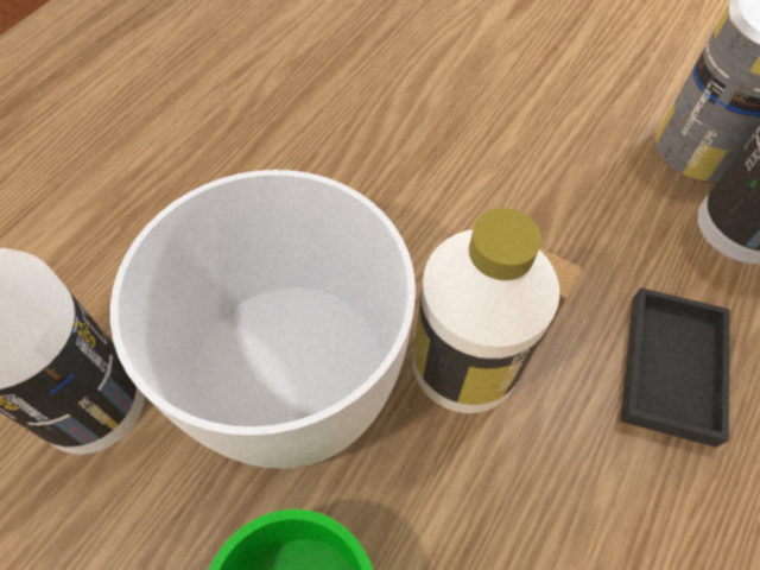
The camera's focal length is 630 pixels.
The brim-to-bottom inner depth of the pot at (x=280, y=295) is 101 mm.
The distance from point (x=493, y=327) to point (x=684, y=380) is 169 mm.
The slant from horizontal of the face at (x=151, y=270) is 88 deg.
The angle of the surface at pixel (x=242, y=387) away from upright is 90 deg.
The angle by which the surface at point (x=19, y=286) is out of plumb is 27 deg.
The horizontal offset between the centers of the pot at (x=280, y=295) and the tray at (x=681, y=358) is 238 mm.
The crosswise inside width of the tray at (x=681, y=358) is 48 mm.
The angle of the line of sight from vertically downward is 30 deg.
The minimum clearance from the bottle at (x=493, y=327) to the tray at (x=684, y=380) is 63 mm.
